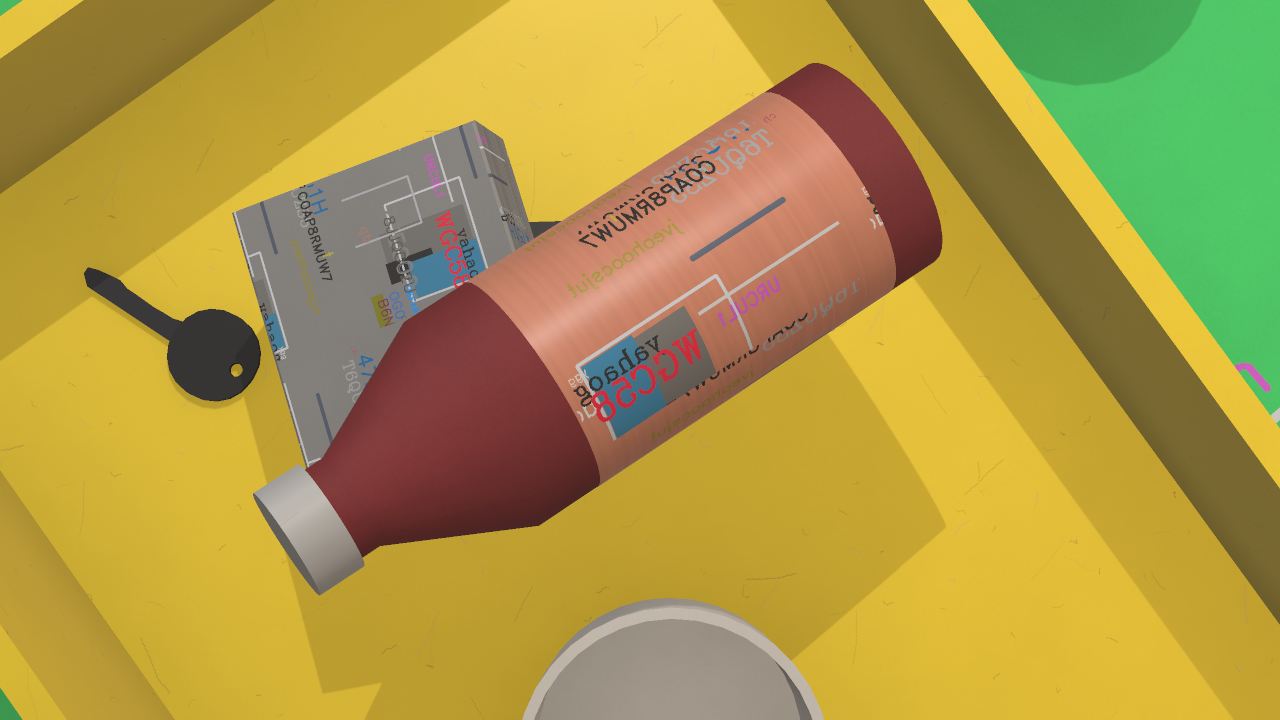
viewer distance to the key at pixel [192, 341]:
77.6 cm.
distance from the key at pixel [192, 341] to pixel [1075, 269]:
26.0 cm.
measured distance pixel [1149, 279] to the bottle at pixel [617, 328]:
13.9 cm.
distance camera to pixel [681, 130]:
78.3 cm.
